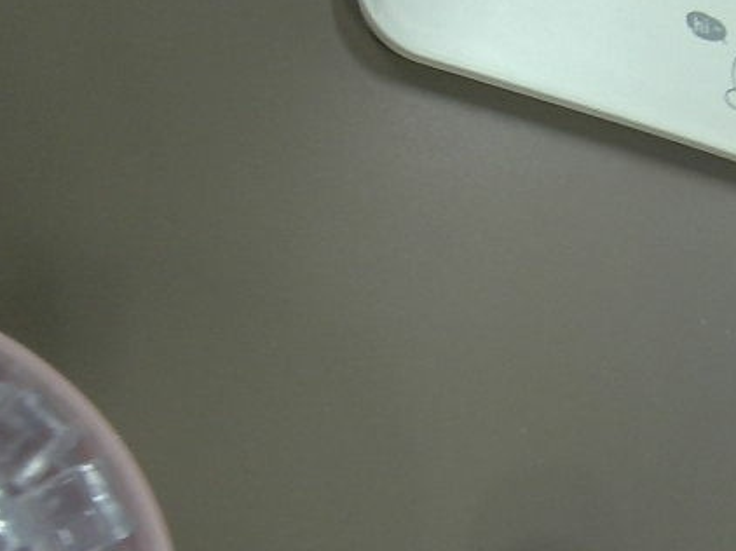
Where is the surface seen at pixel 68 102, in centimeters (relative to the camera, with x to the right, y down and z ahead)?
(-11.5, -6.7, 32.5)

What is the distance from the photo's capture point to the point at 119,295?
0.314m

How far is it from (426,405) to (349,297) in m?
0.056

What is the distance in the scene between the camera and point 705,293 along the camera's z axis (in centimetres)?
40.5

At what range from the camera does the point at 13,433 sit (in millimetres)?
219

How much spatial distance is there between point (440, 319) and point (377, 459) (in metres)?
0.067

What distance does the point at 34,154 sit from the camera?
316 millimetres

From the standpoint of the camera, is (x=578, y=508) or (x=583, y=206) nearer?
(x=578, y=508)

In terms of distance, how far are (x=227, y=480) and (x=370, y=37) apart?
0.205 meters

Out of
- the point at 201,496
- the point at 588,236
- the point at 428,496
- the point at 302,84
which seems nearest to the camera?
the point at 201,496

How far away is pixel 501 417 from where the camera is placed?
35.3cm

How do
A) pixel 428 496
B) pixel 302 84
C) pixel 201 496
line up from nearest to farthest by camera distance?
pixel 201 496 → pixel 428 496 → pixel 302 84

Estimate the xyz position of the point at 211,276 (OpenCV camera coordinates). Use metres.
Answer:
(-0.061, 0.000, 0.327)

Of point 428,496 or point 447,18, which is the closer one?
point 428,496

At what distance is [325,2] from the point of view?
37.1 centimetres

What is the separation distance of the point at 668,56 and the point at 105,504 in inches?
14.27

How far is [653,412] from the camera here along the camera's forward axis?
379 millimetres

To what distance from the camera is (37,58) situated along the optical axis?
32.5cm

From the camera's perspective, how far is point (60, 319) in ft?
1.001

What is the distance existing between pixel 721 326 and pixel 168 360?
0.272 meters

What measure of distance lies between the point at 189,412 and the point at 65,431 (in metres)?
0.093

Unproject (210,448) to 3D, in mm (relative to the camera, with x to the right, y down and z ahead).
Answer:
(-60, 66, 311)

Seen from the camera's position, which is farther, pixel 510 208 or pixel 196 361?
pixel 510 208
